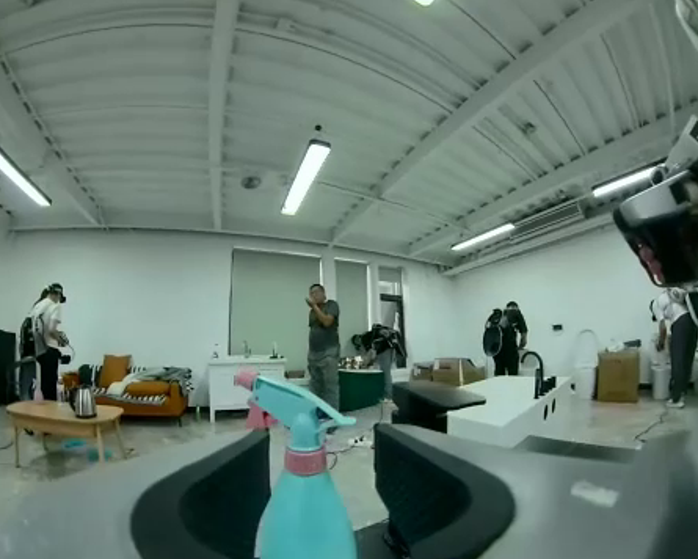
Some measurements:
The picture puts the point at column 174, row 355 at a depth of 2.54 m.
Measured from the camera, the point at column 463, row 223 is 3.70 m away.
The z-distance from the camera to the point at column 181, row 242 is 3.00 m.
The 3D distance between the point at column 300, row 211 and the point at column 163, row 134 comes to 1.97 m.
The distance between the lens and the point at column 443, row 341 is 4.90 m.
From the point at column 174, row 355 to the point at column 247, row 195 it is 2.36 m.
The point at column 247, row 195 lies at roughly 2.80 m from the camera.
